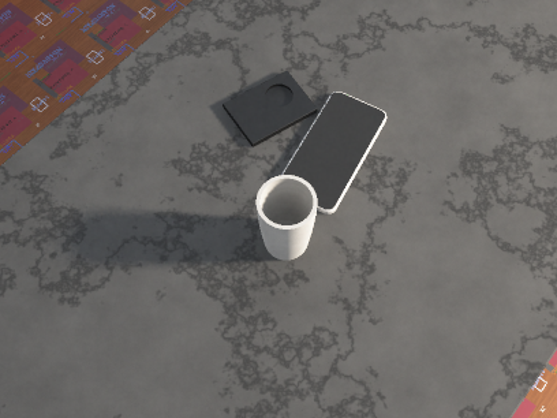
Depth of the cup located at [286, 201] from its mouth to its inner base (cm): 8.4
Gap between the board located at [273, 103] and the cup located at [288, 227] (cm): 9.6
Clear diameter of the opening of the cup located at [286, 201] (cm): 5.2
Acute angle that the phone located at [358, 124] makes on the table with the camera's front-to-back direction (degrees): 29
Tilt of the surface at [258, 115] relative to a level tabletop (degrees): 0
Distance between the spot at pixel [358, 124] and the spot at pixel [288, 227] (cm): 20.4
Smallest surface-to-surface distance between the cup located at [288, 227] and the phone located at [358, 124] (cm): 2.3
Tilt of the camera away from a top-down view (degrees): 27
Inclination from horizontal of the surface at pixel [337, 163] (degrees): 0
